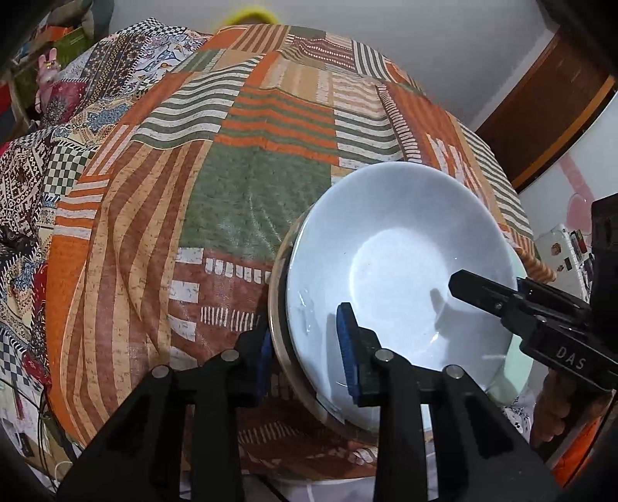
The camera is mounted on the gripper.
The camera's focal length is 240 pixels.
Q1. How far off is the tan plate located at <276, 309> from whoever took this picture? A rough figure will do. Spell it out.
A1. four inches

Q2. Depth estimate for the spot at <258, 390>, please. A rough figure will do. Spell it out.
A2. three inches

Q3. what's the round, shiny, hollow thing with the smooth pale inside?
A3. it's a white bowl tipped up on its side.

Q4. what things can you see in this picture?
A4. there's a white bowl, a tan-rimmed dish behind it, a pale green dish, patchwork cloths, black gripper parts, part of a hand and what looks like a brown door.

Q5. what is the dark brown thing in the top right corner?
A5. looks like a wooden door

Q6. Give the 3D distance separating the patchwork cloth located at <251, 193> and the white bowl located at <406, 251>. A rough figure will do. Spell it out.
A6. five inches

